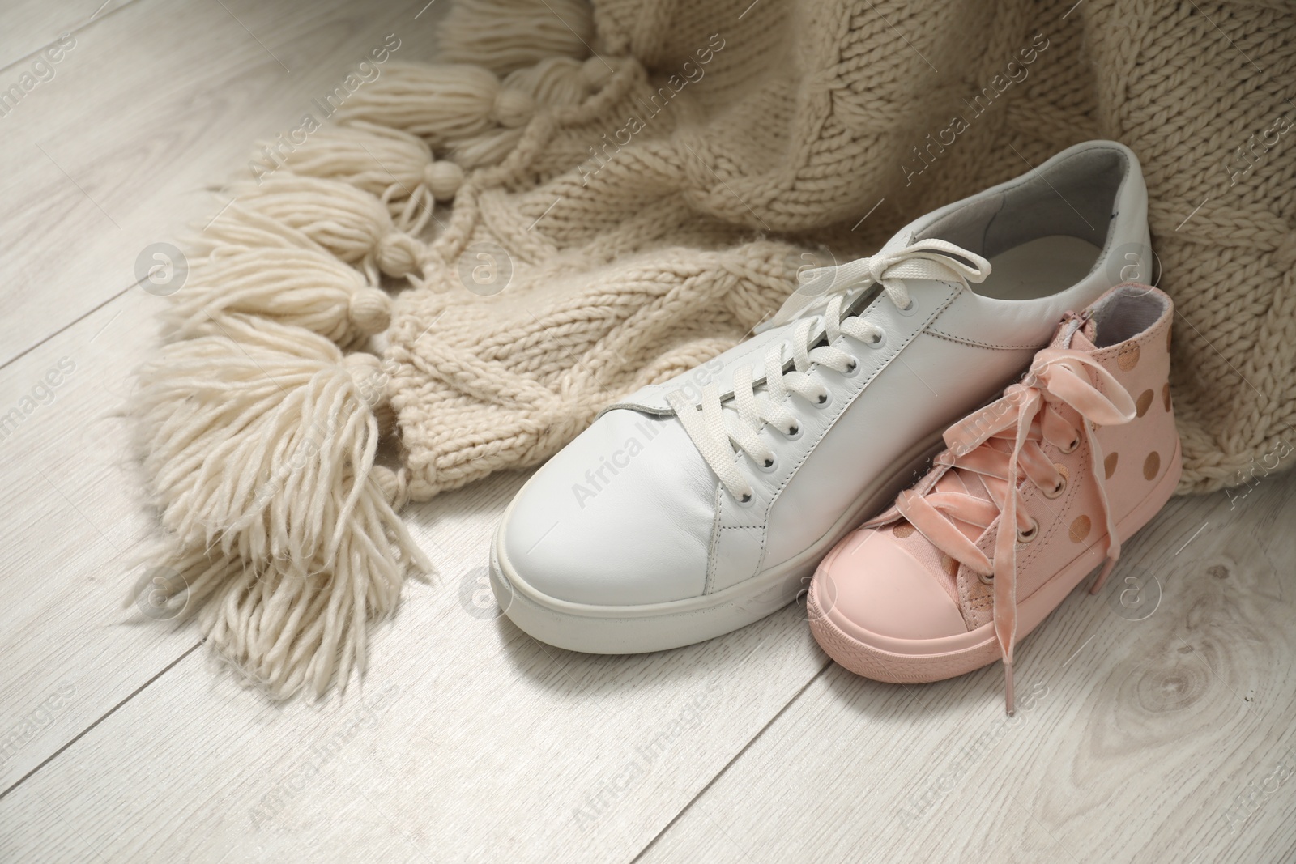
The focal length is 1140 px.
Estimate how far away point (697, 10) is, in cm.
47.8
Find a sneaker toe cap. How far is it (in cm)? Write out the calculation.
Pixel: (615, 516)
Opposite edges: (505, 572), (708, 469)
Apparent span = sqrt((708 - 505)^2 + (572 - 469)^2) = 228 px
Real span: about 7.2 cm
Distance = focal length * real span / apparent span = 1140 * 7.2 / 228 = 36.0 cm
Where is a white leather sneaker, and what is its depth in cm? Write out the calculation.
Pixel: (807, 416)
Opposite edges: (517, 623), (1140, 177)
Apparent span = sqrt((1140 - 517)^2 + (623 - 177)^2) = 766 px
Real span: about 24.6 cm
Distance = focal length * real span / apparent span = 1140 * 24.6 / 766 = 36.6 cm
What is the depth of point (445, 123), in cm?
48.8
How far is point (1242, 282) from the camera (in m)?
0.381
